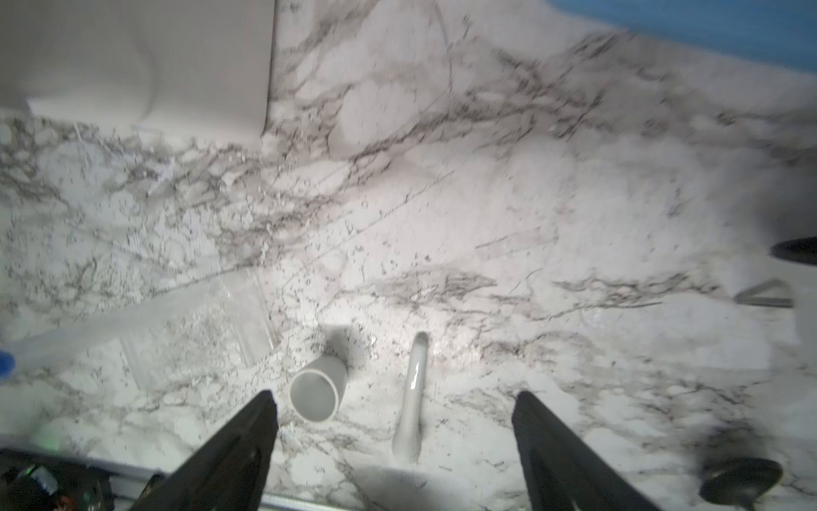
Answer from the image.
Along where the gripper points, the separation between its tips and the white pestle at [414, 388] is 99 mm.
With respect to the fingers, the white pestle at [414, 388] is located on the right.
